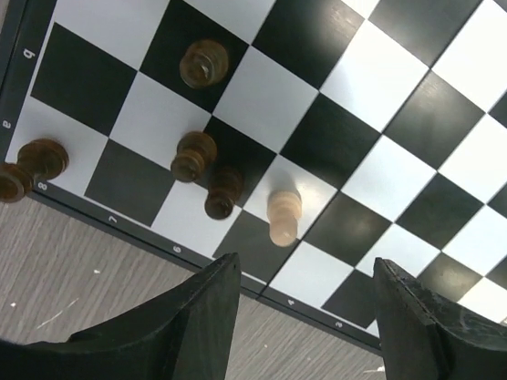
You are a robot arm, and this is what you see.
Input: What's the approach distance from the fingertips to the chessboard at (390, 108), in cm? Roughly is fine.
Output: 6
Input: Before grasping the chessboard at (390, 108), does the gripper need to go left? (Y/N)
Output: N.
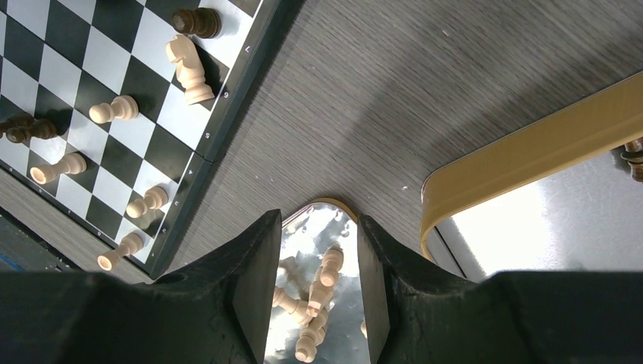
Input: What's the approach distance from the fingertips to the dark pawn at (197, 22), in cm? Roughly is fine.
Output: 9
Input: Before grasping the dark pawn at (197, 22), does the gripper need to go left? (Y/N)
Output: Y.
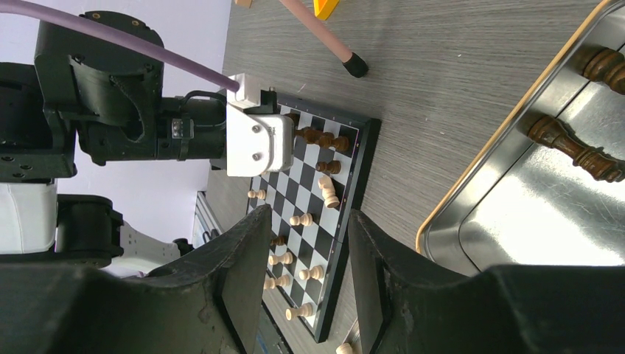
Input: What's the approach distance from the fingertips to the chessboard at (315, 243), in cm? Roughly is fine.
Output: 11
